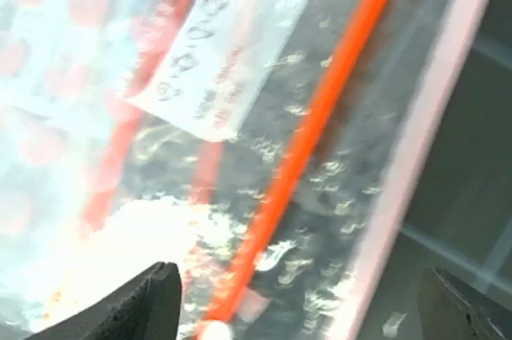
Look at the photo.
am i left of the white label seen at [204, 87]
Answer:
No.
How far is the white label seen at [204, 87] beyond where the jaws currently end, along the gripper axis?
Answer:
16 centimeters.
